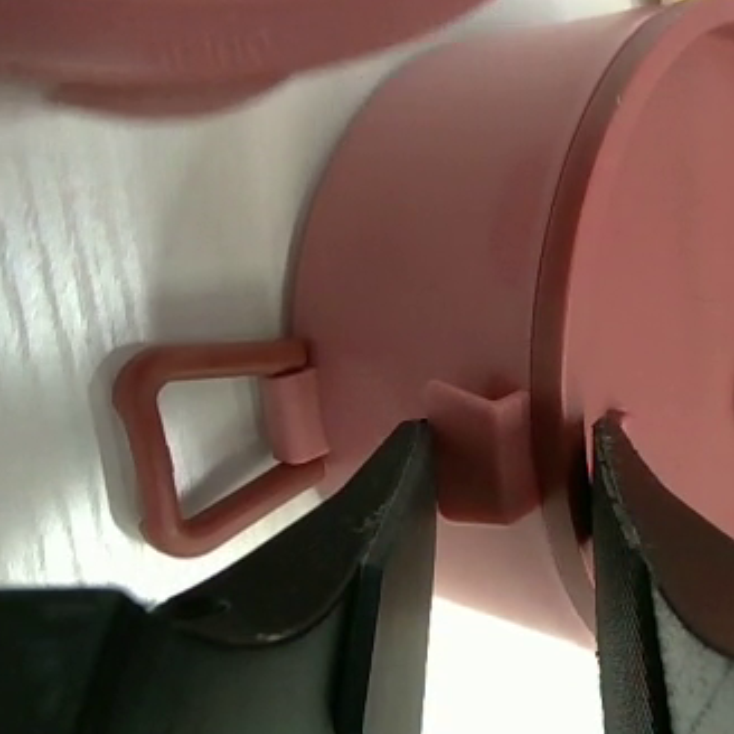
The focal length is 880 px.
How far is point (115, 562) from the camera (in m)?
0.153
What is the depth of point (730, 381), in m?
0.205
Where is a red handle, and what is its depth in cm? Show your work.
Location: (276, 361)
Opposite edges: (133, 460), (318, 416)
Size in pixels = sqrt((318 - 133)^2 + (460 - 416)^2) = 190 px
Real size ≈ 3.5 cm
Depth = focal length * real size / size in pixels = 880 * 3.5 / 190 = 16.2 cm
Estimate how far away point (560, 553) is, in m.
0.139
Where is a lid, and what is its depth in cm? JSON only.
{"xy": [703, 256], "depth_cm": 19.0}
